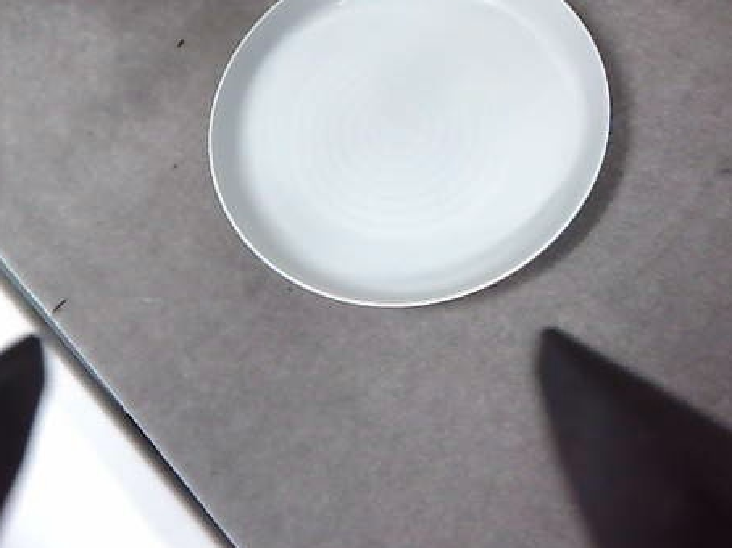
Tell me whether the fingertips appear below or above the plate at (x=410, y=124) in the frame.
below
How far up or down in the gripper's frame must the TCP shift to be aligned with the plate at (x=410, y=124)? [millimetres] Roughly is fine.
31 down
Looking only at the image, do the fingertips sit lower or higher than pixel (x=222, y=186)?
lower
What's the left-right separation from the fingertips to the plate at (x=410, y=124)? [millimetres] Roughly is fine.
58 to the right
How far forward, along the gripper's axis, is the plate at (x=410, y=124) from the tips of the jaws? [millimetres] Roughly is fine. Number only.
232
